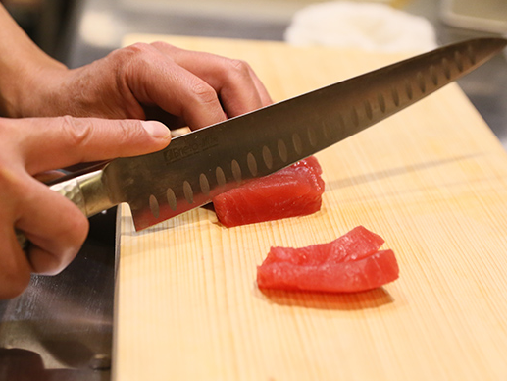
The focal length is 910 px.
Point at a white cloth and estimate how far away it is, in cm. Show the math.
Location: (361, 27)
Edges: (290, 25), (433, 32)
Size in pixels = √((433 − 290)² + (32 − 25)²) = 143 px
Physical size ≈ 12.6 cm
Distance = focal length × physical size / size in pixels = 910 × 12.6 / 143 = 80.2 cm
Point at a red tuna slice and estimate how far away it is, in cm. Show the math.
Location: (330, 275)
Edges: (257, 280), (397, 270)
Size in pixels = √((397 − 257)² + (280 − 270)²) = 140 px
Physical size ≈ 7.6 cm
Distance = focal length × physical size / size in pixels = 910 × 7.6 / 140 = 49.4 cm
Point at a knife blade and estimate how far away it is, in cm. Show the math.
Location: (266, 136)
Edges: (81, 206), (505, 45)
Size in pixels = √((505 − 81)² + (206 − 45)²) = 454 px
Physical size ≈ 27.2 cm
Distance = focal length × physical size / size in pixels = 910 × 27.2 / 454 = 54.5 cm
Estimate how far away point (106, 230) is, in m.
0.574
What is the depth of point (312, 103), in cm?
55.9
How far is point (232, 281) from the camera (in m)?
0.506
